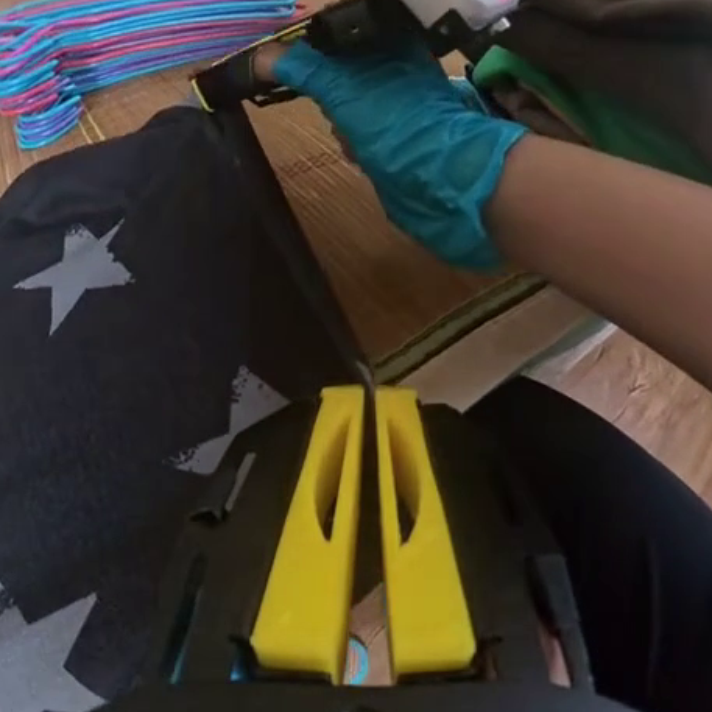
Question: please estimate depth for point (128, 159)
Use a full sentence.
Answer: Point (128, 159) sits 0.275 meters from the camera.

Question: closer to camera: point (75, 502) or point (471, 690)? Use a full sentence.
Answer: Comparing point (75, 502) with point (471, 690), the nearer to the camera is point (471, 690).

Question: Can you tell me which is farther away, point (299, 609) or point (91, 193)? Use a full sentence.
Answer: Of the two, point (299, 609) and point (91, 193), the farther is point (91, 193).

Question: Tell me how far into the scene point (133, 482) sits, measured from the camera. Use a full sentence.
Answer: In this image, the depth of point (133, 482) is roughly 0.185 meters.

